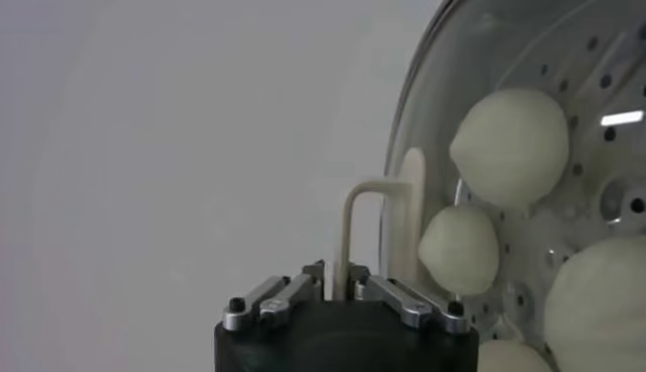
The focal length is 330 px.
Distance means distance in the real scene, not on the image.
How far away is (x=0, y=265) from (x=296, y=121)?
20.54 inches

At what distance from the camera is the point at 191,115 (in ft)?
1.700

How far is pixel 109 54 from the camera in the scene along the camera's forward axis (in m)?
0.500

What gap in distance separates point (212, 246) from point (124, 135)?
21.6cm

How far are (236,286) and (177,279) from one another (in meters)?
0.096

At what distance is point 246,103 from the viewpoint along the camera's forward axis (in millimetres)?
522

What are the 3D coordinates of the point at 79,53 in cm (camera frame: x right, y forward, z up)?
(-36.9, 49.8, 20.9)

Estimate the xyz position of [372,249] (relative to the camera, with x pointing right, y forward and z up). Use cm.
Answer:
(8.1, 54.1, -9.3)

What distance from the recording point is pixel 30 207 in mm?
520

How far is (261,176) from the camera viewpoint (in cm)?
53.1

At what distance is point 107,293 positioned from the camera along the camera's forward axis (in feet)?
1.740

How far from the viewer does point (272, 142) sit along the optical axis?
0.529m

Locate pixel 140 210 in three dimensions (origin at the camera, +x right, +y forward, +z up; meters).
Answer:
(-0.288, 0.524, -0.030)

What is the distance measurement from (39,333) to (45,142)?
1.001ft

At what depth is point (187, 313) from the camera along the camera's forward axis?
53.4 cm

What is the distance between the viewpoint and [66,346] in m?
0.532

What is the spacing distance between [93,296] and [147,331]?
0.103 meters

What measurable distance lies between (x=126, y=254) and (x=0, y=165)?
23.5 centimetres
